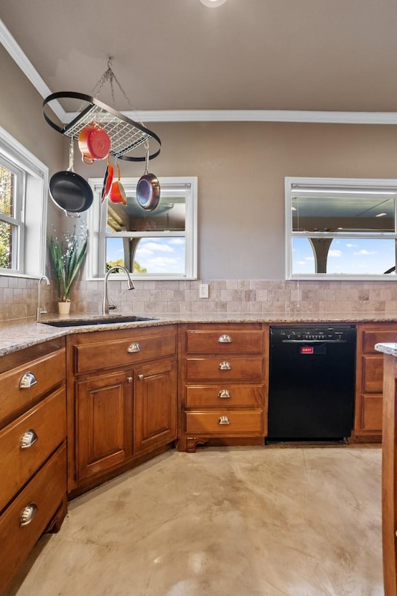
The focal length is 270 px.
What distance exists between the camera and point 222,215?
8.25 ft

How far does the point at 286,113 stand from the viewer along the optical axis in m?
2.43

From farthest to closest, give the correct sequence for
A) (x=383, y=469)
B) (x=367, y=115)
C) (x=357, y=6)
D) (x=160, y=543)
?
(x=367, y=115)
(x=357, y=6)
(x=160, y=543)
(x=383, y=469)

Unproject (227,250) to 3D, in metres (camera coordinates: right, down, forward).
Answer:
(0.26, -0.45, 2.53)

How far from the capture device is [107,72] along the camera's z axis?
1.97 m

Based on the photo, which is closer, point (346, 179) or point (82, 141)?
point (82, 141)

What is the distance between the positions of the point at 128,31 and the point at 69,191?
105cm

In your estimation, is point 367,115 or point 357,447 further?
point 367,115

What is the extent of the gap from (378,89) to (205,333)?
2407 mm

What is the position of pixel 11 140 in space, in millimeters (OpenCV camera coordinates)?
(-1225, -1037, 1757)

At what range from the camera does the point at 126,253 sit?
2562mm

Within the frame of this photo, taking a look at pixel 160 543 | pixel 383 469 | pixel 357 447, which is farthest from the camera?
pixel 357 447

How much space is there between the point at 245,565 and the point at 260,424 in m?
0.91

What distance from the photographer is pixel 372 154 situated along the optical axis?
255 centimetres

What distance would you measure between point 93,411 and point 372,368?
6.29 feet

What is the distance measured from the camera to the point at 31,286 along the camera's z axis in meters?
2.03

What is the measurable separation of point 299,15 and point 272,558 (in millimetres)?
2787

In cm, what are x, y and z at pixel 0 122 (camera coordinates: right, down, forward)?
(-123, -110, 166)

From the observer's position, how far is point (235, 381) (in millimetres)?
1979

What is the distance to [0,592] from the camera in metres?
0.88

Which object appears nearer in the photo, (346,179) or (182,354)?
(182,354)

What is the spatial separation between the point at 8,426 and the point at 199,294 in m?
1.78

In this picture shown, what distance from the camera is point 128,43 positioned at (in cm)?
173
